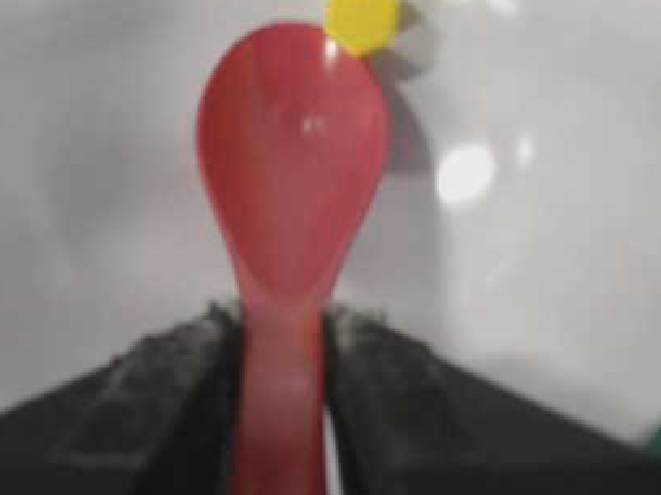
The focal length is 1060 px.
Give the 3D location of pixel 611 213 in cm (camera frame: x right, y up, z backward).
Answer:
(5.3, 0.6, -20.0)

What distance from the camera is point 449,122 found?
0.225m

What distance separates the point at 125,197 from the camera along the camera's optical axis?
0.224m

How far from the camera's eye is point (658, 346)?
0.576 feet

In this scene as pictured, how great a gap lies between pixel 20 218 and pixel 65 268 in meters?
0.013

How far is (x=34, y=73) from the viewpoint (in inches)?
8.35

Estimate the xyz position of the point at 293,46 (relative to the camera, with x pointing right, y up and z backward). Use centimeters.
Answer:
(-0.7, 3.9, -20.6)

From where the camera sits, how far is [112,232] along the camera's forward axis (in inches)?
8.71

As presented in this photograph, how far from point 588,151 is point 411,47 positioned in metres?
0.045

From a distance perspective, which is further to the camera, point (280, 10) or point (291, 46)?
point (280, 10)

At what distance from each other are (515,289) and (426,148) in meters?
0.037

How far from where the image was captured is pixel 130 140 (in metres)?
0.225

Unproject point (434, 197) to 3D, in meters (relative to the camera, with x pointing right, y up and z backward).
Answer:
(0.022, 0.011, -0.225)

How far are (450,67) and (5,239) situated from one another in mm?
98

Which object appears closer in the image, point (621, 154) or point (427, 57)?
point (621, 154)

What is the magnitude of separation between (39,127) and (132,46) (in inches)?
1.07

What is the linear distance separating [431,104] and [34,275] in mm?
89

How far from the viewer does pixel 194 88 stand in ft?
0.749

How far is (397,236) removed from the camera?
22.5 cm

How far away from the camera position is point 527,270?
0.213 m

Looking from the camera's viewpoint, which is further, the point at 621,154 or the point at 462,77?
the point at 462,77
